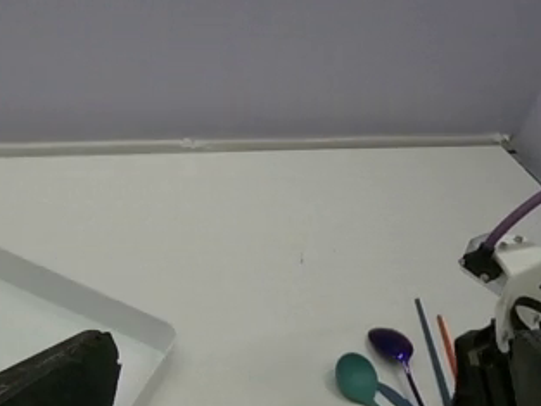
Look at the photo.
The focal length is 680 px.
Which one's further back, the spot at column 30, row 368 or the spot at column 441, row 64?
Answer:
spot at column 441, row 64
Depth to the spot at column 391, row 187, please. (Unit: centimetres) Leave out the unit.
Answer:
85.6
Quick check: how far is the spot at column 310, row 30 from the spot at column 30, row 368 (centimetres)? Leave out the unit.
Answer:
73.2
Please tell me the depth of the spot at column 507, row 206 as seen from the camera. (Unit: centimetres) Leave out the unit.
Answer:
89.4
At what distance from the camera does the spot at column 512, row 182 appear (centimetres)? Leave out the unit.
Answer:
95.3
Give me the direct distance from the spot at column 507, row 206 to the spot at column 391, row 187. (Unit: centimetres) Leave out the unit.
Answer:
17.3
